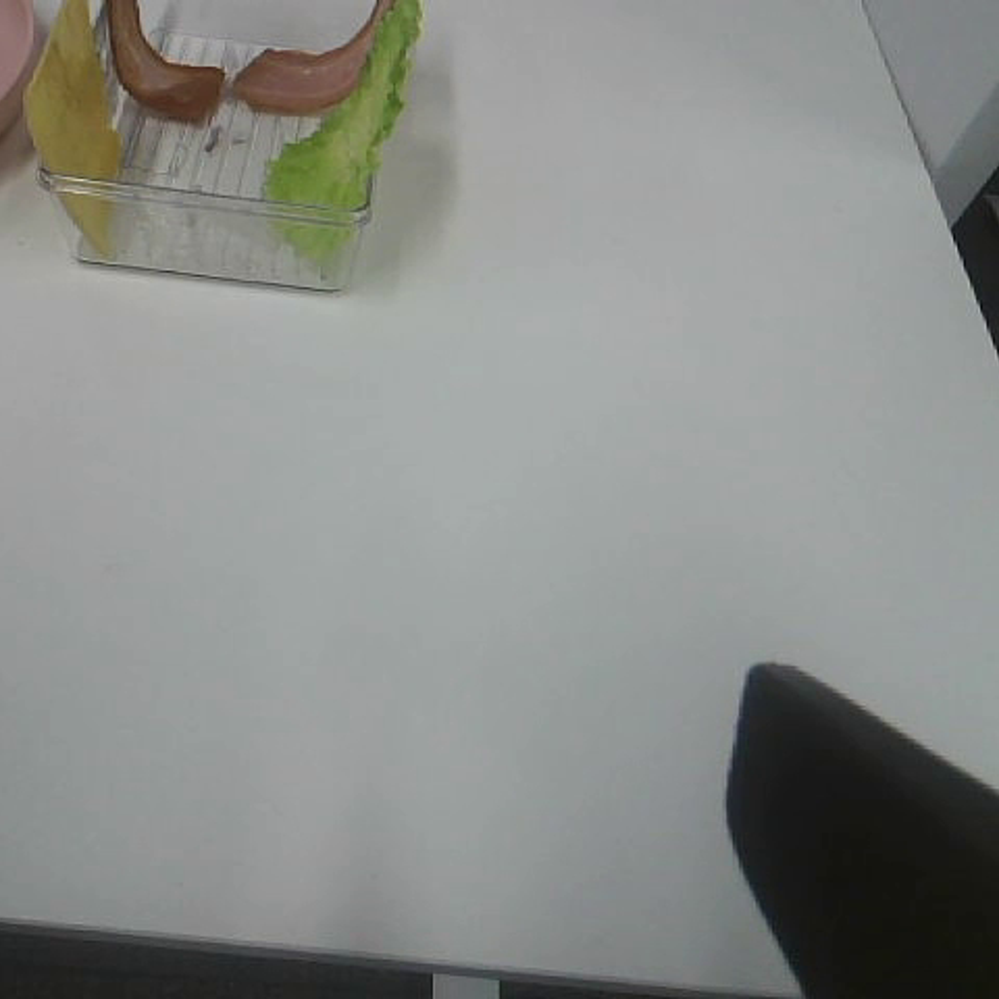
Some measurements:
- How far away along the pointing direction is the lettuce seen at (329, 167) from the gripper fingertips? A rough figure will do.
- approx. 0.34 m
